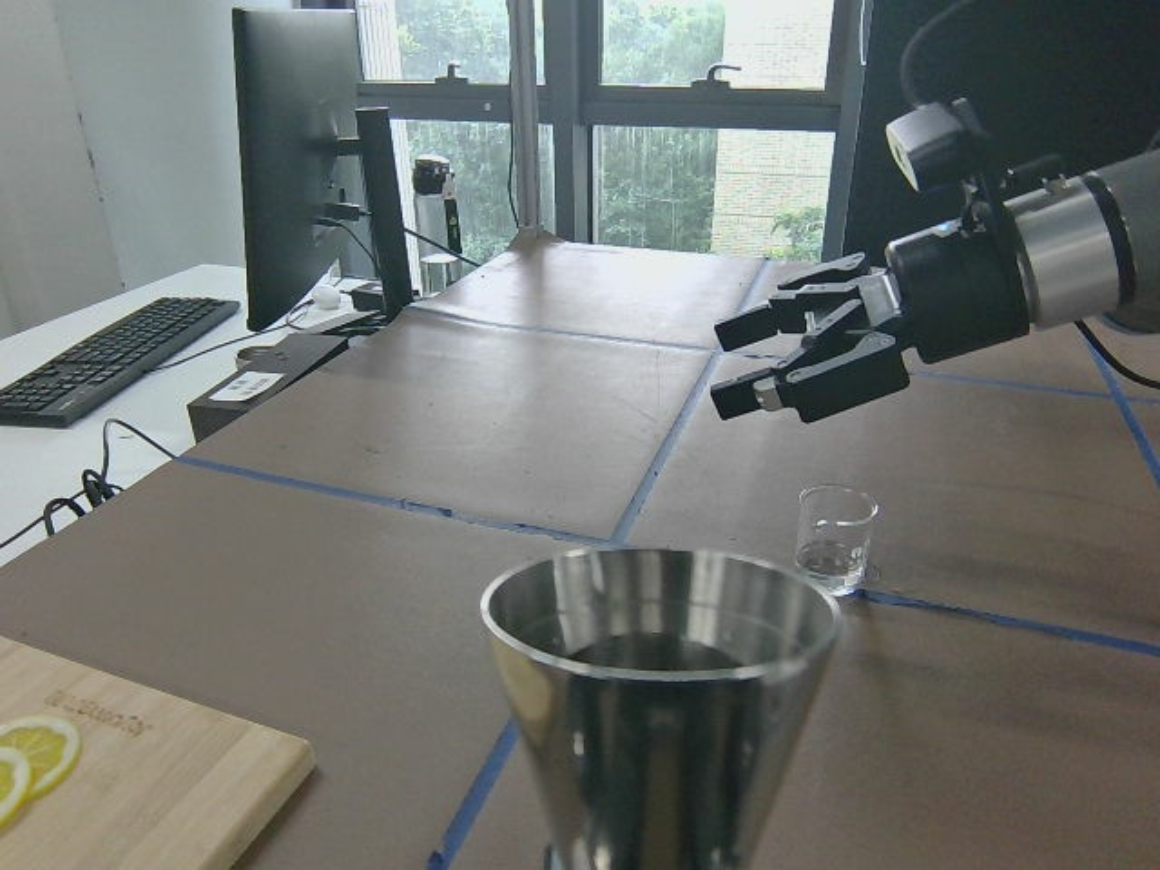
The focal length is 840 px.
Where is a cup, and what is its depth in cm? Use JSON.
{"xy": [836, 521], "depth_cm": 58.3}
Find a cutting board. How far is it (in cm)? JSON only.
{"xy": [178, 780], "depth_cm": 40.6}
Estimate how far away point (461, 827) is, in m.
0.404
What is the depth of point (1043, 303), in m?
0.437
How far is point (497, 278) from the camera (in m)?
1.204
